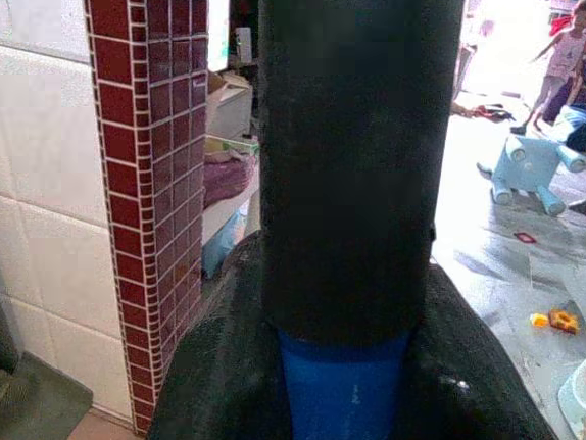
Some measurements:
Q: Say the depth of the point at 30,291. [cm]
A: 73.5 centimeters
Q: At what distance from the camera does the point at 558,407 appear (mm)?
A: 995 millimeters
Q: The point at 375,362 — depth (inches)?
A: 2.4 inches
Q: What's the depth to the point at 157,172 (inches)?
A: 20.7 inches
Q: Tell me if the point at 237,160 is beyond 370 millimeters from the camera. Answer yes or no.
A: Yes
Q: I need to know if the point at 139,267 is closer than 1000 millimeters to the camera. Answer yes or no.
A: Yes
